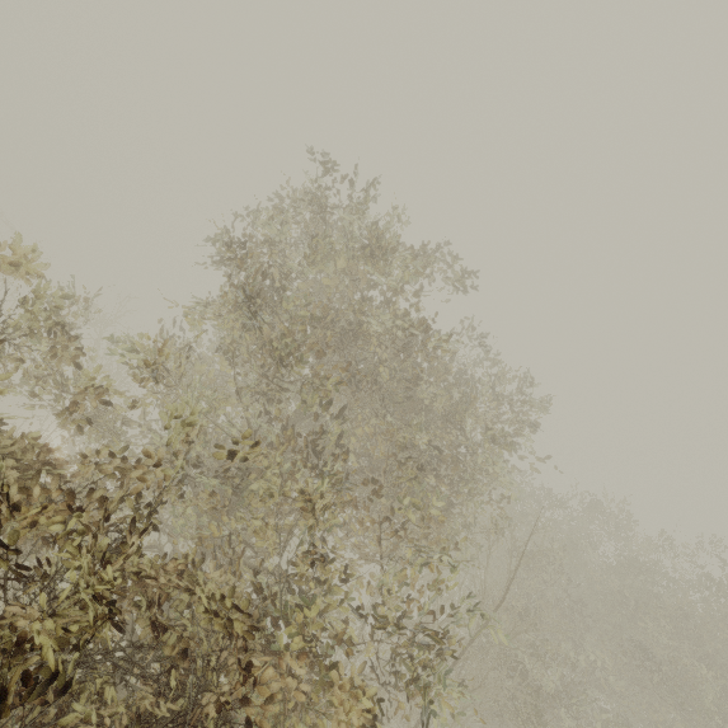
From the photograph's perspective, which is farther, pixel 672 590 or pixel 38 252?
pixel 672 590

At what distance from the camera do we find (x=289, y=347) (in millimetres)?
4907

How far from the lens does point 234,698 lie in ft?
11.9

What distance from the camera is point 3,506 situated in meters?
2.93

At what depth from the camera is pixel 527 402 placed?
8.67 metres

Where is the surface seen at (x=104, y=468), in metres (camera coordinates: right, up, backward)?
(-2.34, -0.95, -3.58)

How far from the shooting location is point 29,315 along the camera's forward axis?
409cm

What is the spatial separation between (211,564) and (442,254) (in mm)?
6901

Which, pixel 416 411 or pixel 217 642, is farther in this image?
pixel 416 411

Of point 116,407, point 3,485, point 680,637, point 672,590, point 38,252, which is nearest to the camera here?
point 3,485

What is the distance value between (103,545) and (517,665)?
11104mm

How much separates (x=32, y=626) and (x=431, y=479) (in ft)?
19.8

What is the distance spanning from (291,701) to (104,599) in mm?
2287

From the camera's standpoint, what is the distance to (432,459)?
278 inches

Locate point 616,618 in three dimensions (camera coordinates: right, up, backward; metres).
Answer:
(7.80, -7.86, -12.58)

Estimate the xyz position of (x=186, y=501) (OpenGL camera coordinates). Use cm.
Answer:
(-201, -156, -450)

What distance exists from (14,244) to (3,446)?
1948 mm

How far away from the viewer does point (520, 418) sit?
7916 millimetres

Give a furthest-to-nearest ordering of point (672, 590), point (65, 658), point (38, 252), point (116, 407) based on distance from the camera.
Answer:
point (672, 590), point (116, 407), point (38, 252), point (65, 658)

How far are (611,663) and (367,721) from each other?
12725 mm

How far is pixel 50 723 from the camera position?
272 cm

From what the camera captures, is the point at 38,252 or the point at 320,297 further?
the point at 320,297

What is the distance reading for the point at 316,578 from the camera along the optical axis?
4574 mm
